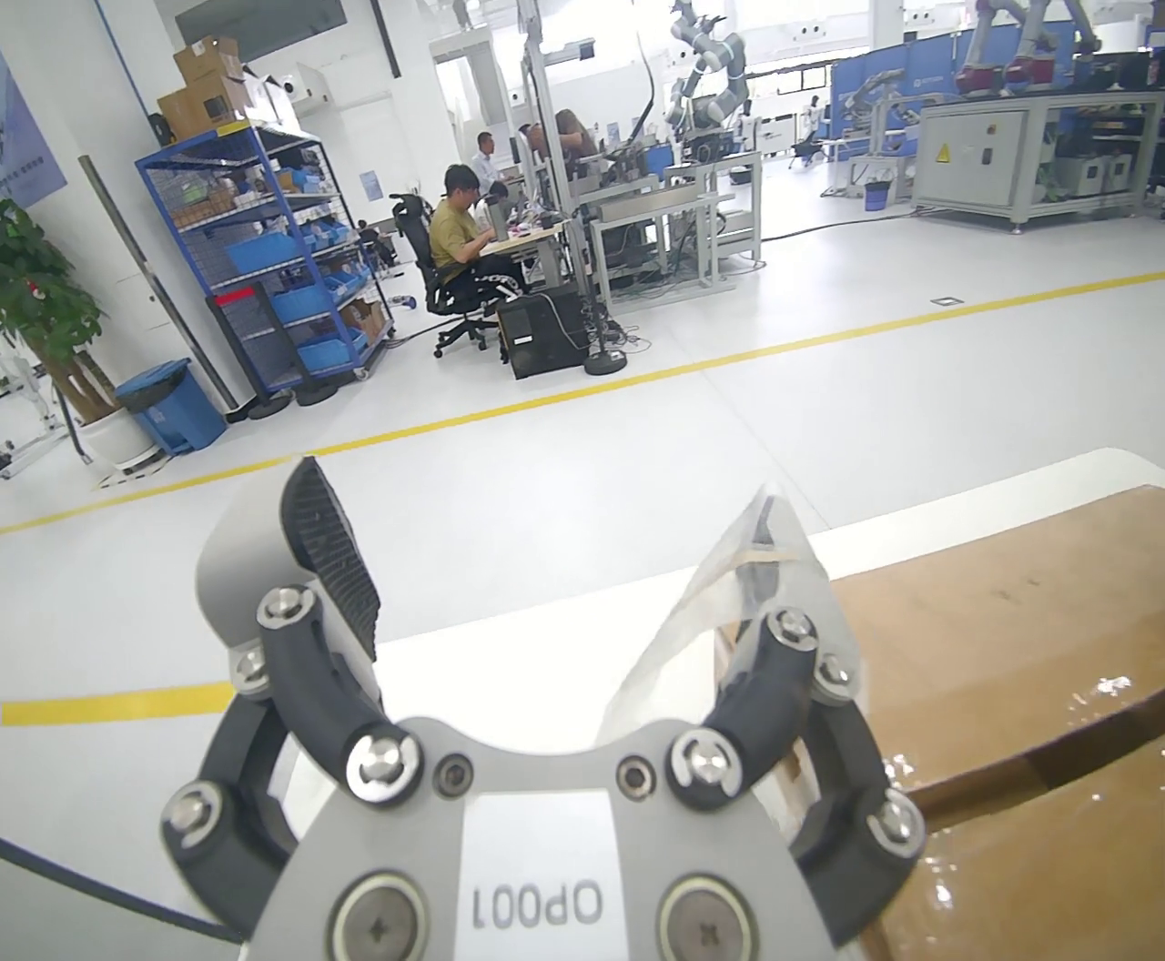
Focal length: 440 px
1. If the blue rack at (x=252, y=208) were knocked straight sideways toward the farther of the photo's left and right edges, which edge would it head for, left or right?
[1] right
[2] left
1
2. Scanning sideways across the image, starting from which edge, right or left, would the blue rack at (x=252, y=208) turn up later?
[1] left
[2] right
2
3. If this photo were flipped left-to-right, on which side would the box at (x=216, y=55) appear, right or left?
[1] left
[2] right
2
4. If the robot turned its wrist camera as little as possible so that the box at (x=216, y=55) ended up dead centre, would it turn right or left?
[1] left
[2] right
1
